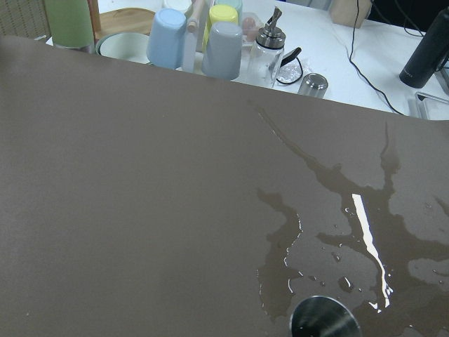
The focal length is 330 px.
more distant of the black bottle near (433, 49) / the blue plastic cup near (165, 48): black bottle
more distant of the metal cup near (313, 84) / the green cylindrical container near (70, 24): metal cup
